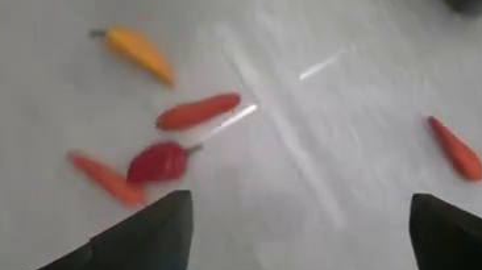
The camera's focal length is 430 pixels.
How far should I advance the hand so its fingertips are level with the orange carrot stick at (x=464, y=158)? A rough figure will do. 7 in
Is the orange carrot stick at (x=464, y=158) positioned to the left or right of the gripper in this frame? Right
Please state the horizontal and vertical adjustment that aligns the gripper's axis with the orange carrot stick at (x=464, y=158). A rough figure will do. Right 5 in; down 3 in
